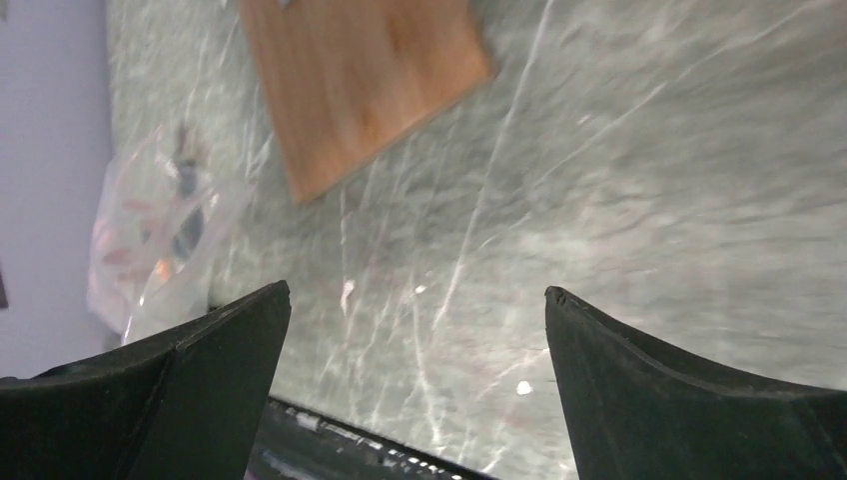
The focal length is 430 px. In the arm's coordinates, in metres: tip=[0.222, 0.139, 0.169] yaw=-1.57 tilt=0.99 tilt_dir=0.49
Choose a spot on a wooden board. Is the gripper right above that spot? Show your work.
Wooden board: at (369, 62)
Where the gripper would land: (570, 259)
Error right in the image ≈ -0.156 m
Error up in the image ≈ 0.152 m
Image right, in the arm's axes = (cos(yaw), sin(yaw)) = (cos(-1.57), sin(-1.57)) = (0.001, -1.000)
Image up, in the arm's axes = (-sin(yaw), cos(yaw)) = (1.000, 0.001)
Move = error right · image right + error up · image up = -0.156 · (0.001, -1.000) + 0.152 · (1.000, 0.001) = (0.152, 0.156) m
New position = tip + move = (0.222, 0.139) + (0.152, 0.156) = (0.374, 0.295) m
Length of the move = √(0.152² + 0.156²) = 0.218 m
Lined up (within 0.02 m)? 0.218 ≥ 0.02, so no
